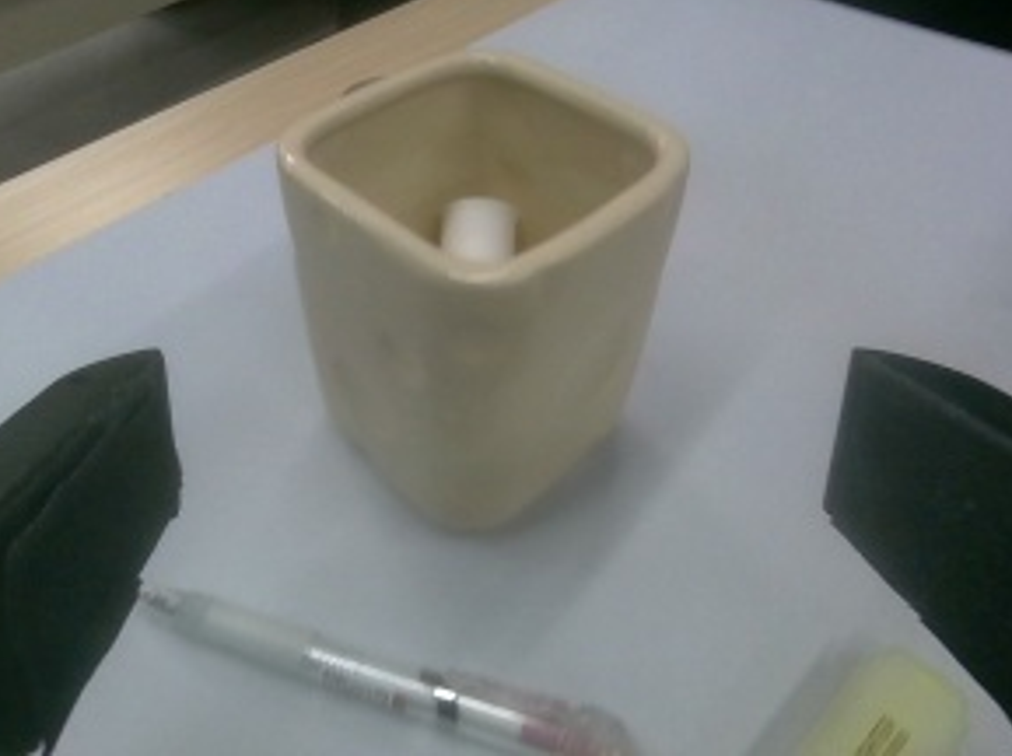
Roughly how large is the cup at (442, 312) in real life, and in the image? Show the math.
Actual size ≈ 12.7 cm
Opposite edges: (395, 488), (512, 59)
Apparent size = √((512 − 395)² + (488 − 59)²) = 445 px
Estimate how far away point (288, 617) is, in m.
0.215
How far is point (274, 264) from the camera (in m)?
0.317
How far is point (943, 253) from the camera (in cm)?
31.3
